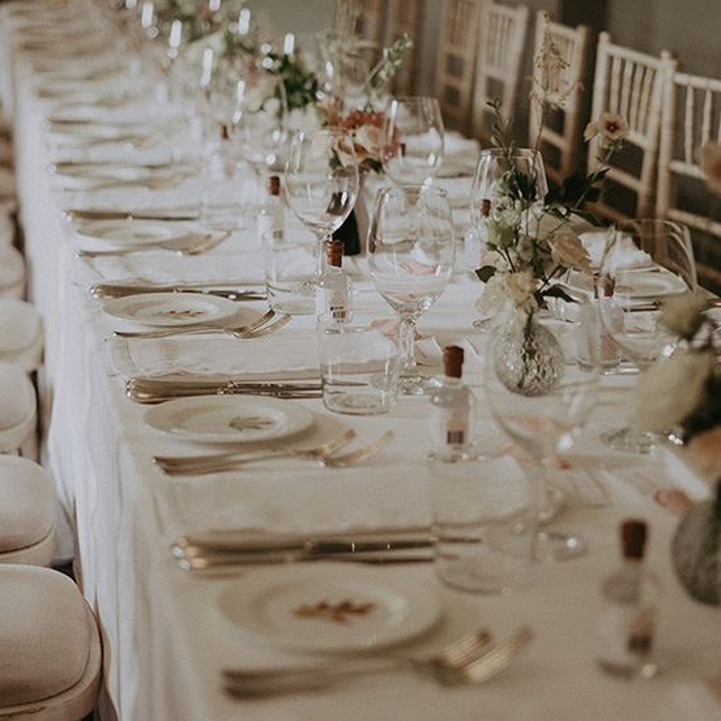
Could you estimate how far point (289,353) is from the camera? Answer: approx. 223.8 centimeters
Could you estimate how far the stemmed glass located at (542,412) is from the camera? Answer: approx. 167.2 centimeters
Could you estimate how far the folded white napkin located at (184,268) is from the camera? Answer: approx. 264.1 centimeters
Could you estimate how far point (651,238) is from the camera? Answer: approx. 214.2 centimeters
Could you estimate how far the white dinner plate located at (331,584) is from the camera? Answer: approx. 163.6 centimeters
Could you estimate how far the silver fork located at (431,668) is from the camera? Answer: approx. 153.0 centimeters
